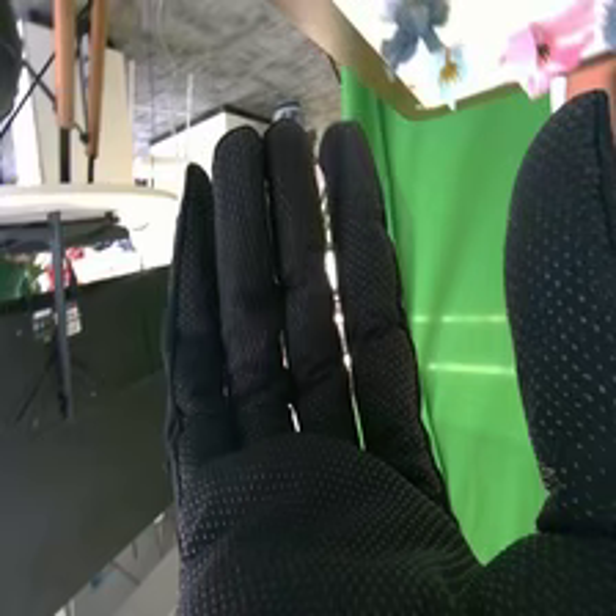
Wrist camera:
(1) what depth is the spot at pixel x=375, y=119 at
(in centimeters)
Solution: The spot at pixel x=375, y=119 sits about 142.7 cm away.
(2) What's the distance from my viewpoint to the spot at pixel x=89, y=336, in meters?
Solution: Roughly 0.665 m.
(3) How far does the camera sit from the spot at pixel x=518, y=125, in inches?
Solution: 46.2 in.
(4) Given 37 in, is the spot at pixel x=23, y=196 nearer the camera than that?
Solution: yes
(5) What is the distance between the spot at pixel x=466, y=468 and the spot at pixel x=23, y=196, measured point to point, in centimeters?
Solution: They're about 150.3 cm apart.
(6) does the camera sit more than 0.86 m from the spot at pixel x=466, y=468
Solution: yes
